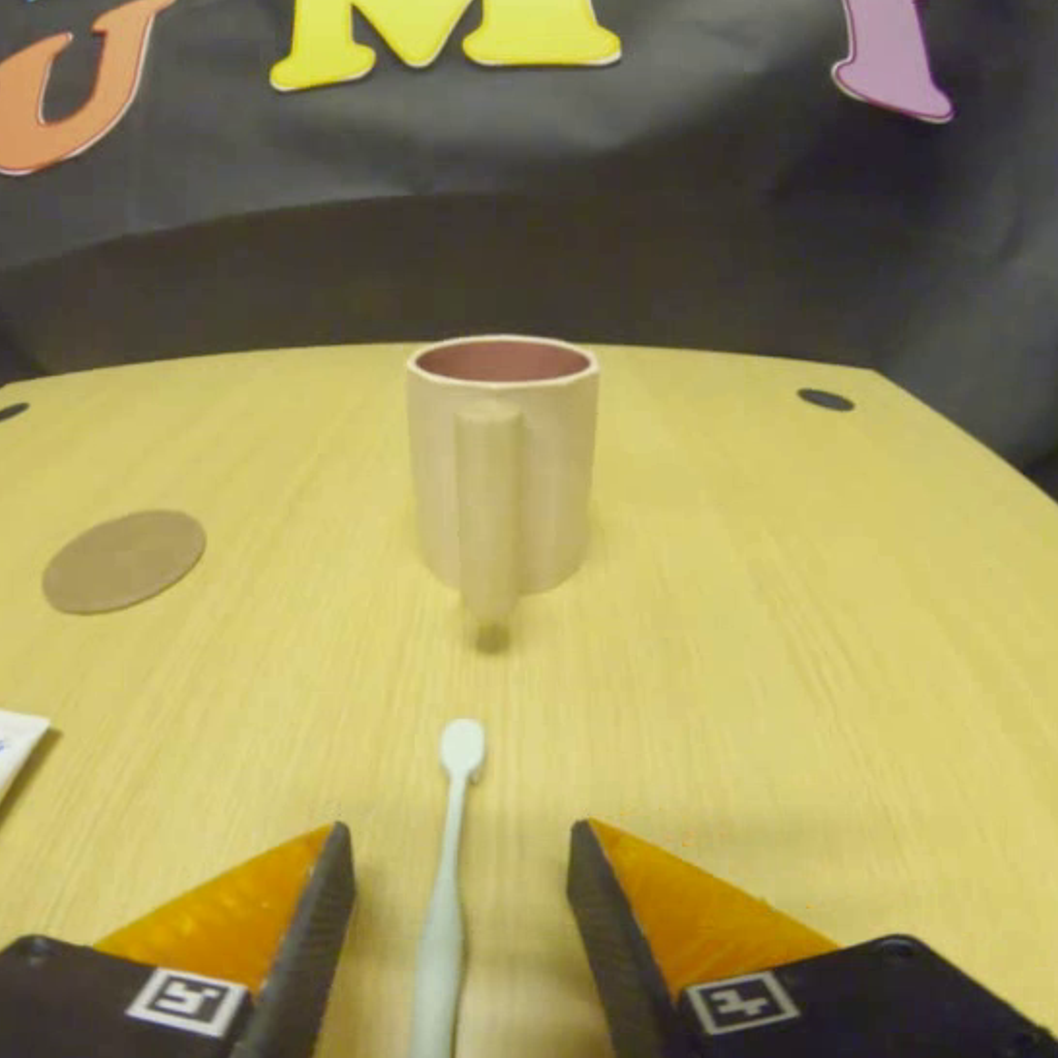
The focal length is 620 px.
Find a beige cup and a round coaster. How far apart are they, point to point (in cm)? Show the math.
Beige cup: at (504, 390), depth ~ 20.3 cm
Round coaster: at (124, 559), depth ~ 28.4 cm
Gap across the image ~ 20.0 cm
Depth gap = 28.4 - 20.3 = 8.1 cm
Straight-line distance = sqrt(gap across the image**2 + depth gap**2) = sqrt(20.0**2 + 8.1**2) = 21.6 cm
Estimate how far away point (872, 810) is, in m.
0.159
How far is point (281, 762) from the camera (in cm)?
18.7
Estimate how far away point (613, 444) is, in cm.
39.0
